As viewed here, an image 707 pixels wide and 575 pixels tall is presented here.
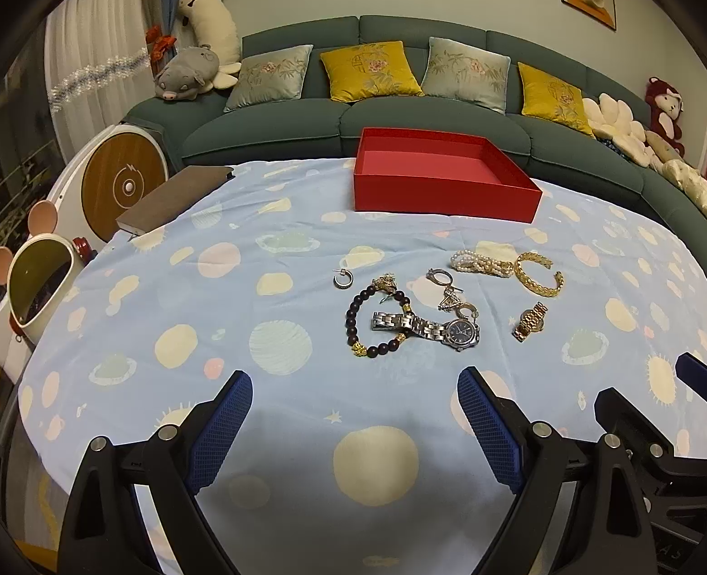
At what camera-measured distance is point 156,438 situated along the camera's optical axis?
0.198ft

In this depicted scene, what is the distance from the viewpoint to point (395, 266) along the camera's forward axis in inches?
10.45

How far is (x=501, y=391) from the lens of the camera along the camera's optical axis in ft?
0.557

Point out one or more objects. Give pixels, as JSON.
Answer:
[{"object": "bead bracelet", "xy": [351, 323]}]

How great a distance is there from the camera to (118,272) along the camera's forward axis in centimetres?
28.8

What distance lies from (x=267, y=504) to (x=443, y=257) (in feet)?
0.850

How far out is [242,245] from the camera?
0.300 m

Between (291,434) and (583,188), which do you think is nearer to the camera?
(291,434)

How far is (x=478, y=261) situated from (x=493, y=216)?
0.109 m

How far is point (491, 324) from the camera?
213 millimetres

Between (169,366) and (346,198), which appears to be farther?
(346,198)

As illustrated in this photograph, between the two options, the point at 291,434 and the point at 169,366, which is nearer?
the point at 291,434

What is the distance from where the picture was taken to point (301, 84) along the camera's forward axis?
42.34 inches

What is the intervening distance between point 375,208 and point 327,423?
0.819 feet

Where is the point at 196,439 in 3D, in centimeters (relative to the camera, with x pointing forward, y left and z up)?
(6.5, 4.7, -4.5)

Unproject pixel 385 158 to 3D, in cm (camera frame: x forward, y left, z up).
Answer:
(46.7, -5.7, 23.3)

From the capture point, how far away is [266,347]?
8.12 inches

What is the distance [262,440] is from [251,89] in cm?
147.3
